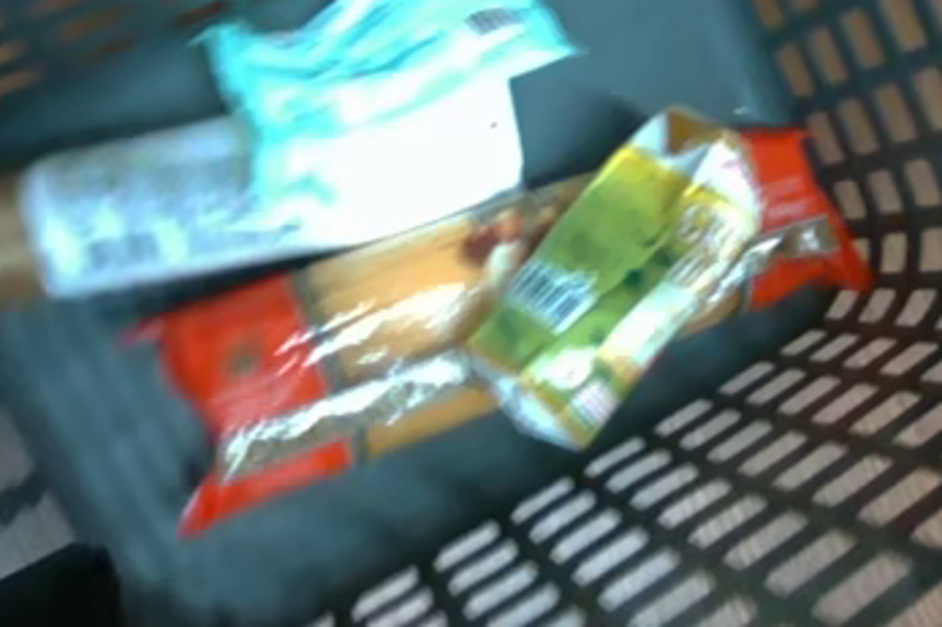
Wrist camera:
The lateral correction needed for the green packet at 642,248 is to the right.
The separation between the fingertips and the red pasta packet at 280,343 measures 10.0 inches.
For the fingertips to be even with the green packet at 642,248, the arm must advance 9.3 inches.
